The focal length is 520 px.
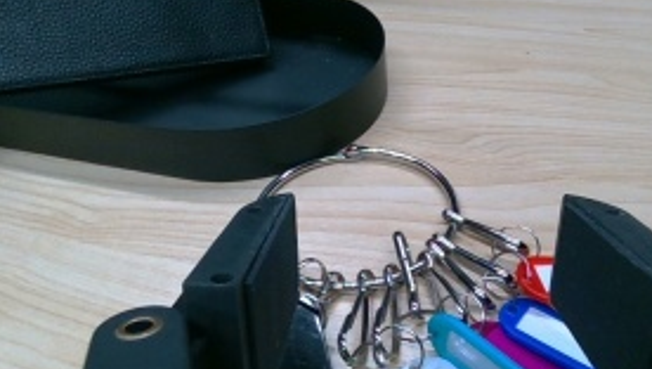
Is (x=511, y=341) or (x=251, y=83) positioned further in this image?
(x=251, y=83)

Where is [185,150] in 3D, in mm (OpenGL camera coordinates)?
(-63, 15, -243)

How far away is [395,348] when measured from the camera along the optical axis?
167 mm

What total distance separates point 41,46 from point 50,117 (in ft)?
0.163

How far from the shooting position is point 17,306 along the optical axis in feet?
0.684

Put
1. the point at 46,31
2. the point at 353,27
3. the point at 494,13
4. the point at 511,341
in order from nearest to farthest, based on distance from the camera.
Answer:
the point at 511,341 < the point at 46,31 < the point at 353,27 < the point at 494,13

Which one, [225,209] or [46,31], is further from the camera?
[46,31]

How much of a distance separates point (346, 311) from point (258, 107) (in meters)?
0.149

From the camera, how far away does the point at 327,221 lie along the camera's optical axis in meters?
0.221

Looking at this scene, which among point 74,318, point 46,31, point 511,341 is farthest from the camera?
point 46,31

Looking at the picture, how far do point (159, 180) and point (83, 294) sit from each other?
0.068m

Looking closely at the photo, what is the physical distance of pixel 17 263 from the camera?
0.744ft

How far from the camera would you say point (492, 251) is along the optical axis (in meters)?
0.195

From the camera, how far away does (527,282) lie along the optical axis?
0.171 m

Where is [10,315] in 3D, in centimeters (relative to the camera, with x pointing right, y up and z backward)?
(-11.9, -5.0, -20.5)

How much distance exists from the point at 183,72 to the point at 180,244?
15.3cm

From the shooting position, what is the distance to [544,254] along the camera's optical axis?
19.1 centimetres

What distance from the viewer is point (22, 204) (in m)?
0.257

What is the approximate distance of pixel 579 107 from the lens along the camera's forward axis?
0.261 metres

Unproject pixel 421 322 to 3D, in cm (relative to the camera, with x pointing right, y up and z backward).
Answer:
(3.3, -4.8, -17.3)

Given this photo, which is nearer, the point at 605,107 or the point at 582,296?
the point at 582,296

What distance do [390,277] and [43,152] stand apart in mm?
203

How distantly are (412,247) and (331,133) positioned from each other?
7.4cm
